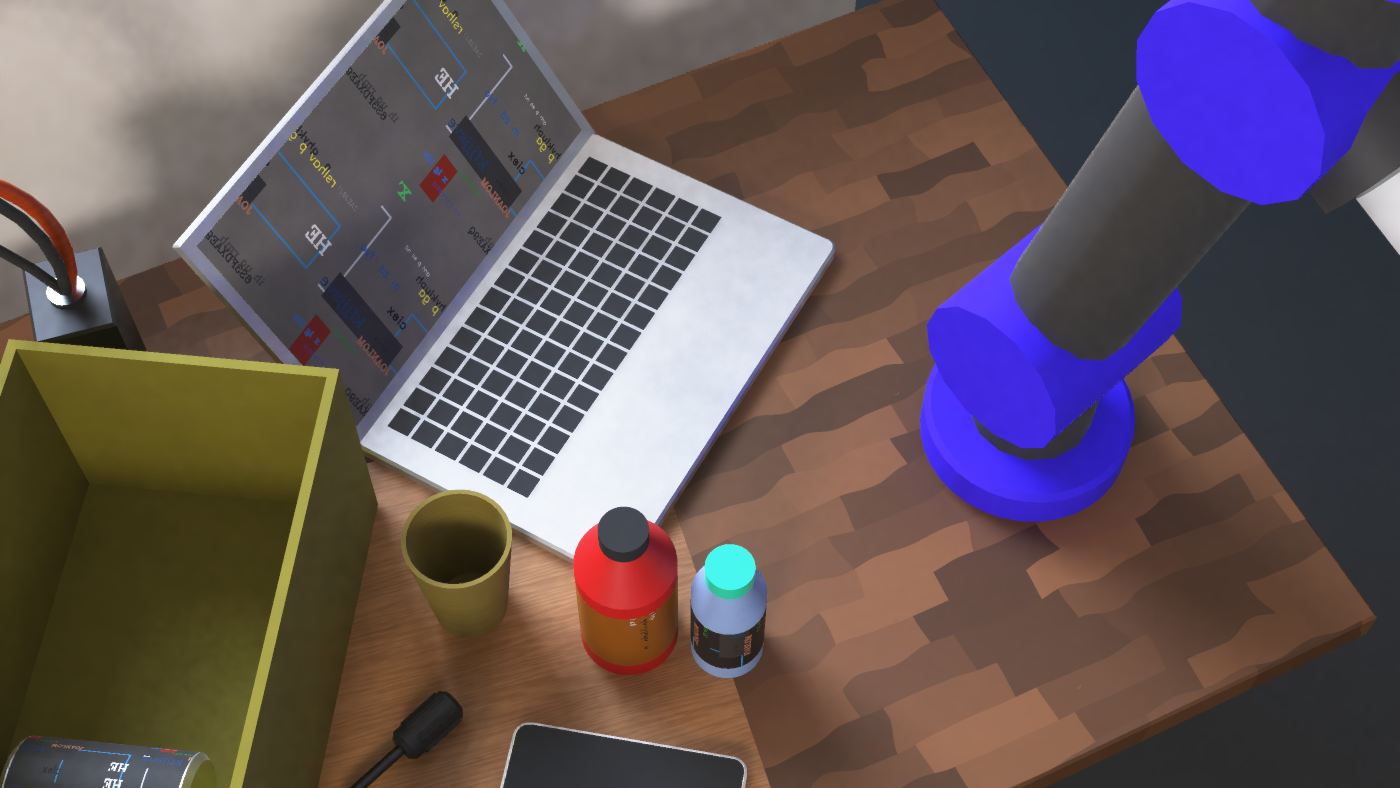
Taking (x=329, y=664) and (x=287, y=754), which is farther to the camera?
(x=329, y=664)

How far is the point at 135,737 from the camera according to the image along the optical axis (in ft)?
4.010

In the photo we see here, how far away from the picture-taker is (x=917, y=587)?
1282 millimetres

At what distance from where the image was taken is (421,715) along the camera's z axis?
120.9cm

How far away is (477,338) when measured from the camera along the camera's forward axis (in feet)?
4.475

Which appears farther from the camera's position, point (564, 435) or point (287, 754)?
point (564, 435)

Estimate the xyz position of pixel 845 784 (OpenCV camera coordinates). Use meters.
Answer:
(0.090, 0.240, 1.212)

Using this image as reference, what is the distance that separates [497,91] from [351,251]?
0.170m

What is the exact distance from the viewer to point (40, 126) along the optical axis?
1413mm

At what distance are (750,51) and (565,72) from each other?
0.609ft

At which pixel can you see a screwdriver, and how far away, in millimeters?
[418,733], 1204 millimeters

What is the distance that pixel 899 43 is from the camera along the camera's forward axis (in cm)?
152.2

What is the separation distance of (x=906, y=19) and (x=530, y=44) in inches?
12.25

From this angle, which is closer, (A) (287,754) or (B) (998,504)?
(A) (287,754)

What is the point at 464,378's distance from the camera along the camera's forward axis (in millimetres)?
1347

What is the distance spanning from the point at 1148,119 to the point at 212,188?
2.737 feet

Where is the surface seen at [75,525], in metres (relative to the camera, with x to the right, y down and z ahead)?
(-0.411, 0.087, 1.296)

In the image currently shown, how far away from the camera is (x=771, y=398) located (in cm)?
135.5

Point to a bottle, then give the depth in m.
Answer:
(728,613), 1.176 m
